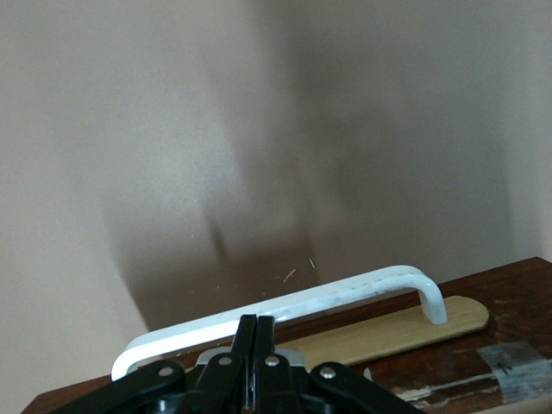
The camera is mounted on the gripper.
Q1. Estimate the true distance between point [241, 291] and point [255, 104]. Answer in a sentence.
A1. It comes to 16.5 cm.

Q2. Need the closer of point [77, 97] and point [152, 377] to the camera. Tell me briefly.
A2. Point [152, 377], I think.

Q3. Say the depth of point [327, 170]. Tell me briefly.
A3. Depth: 28.0 cm.

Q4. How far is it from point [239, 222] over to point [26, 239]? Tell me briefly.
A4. Estimated: 18.5 cm.

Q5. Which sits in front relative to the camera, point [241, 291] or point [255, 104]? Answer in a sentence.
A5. Point [255, 104] is nearer.

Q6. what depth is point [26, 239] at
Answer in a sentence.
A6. The camera is 28.7 cm from point [26, 239].

